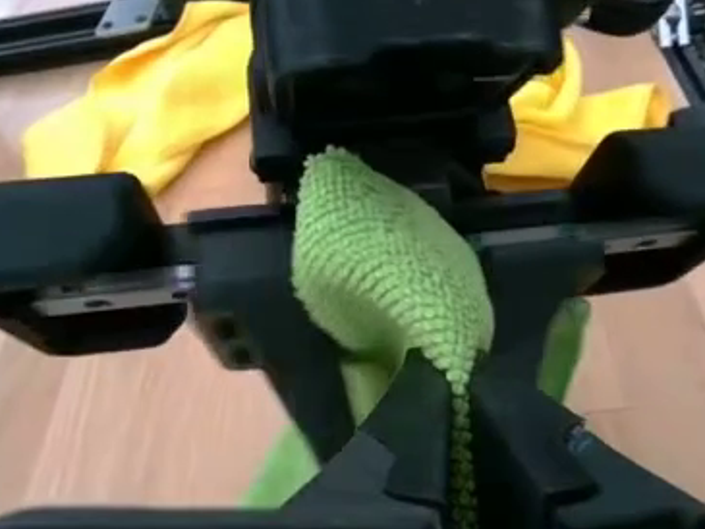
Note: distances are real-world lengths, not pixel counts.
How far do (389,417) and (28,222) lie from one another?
0.329 feet

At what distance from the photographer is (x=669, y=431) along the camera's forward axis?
256 millimetres

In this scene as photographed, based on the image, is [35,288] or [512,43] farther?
[35,288]

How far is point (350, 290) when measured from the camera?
119 millimetres

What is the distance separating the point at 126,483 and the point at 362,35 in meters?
0.26

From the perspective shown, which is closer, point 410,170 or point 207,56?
point 410,170

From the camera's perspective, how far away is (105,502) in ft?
0.96

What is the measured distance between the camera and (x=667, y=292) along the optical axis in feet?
0.98

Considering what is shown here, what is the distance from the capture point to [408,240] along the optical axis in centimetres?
12.0

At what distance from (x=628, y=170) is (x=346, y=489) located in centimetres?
11.4

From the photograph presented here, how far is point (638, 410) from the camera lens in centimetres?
26.5

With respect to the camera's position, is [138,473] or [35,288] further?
[138,473]

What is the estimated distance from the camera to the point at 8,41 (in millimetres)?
592

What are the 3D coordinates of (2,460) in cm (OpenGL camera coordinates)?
(-17.3, -9.8, -31.8)

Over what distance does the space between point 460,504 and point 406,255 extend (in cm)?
4.6

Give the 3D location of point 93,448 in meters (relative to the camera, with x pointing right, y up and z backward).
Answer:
(-0.126, -0.091, -0.312)

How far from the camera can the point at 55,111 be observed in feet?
1.59

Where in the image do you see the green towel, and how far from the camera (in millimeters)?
[443,361], 98 millimeters
